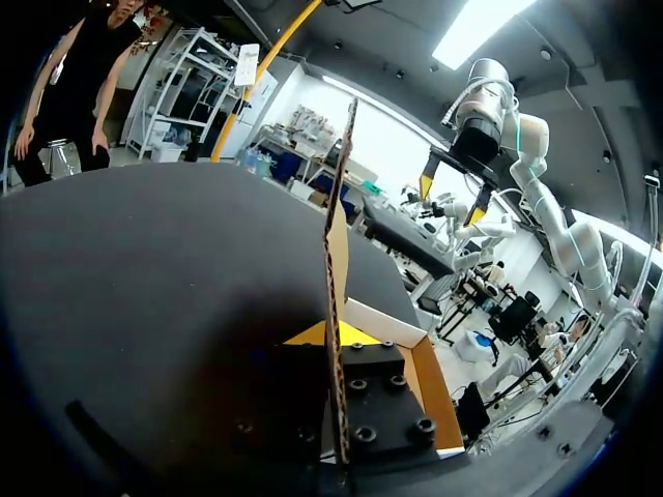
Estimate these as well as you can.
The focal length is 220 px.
Q1. How much more distant than the point at column 212, row 146 is the point at column 306, row 115 in metres? Use a full sentence.
A1. The range offset of the point at column 306, row 115 beyond the point at column 212, row 146 is 1.21 metres.

Q2. Identify the one closer to the camera: the point at column 263, row 159 or the point at column 414, row 144. Use a full sentence.
A2. Comparing the point at column 263, row 159 and the point at column 414, row 144, the smaller distance from the camera belongs to the point at column 263, row 159.

Q3. For this image, determine the depth of the point at column 303, row 188. Measure in metres. Use a full sentence.
A3. The image puts the point at column 303, row 188 at a depth of 4.02 metres.

Q4. Work out how far the point at column 306, row 115 is from the point at column 414, row 144. Measure in metres. Use a full sentence.
A4. The distance of the point at column 306, row 115 from the point at column 414, row 144 is about 2.57 metres.

Q5. I need to know: is the point at column 390, row 147 over 2 metres from the camera? (Y/N)
A5. Y

Q6. What's the 3D distance the point at column 390, row 147 to the point at column 263, row 159 in metres? Use a full sentence.
A6. Between the point at column 390, row 147 and the point at column 263, row 159, the distance is 2.73 metres.

Q7. Estimate the camera's range to the point at column 431, row 269. Measure in metres. Use a full sentence.
A7. The range from the camera to the point at column 431, row 269 is 1.38 metres.

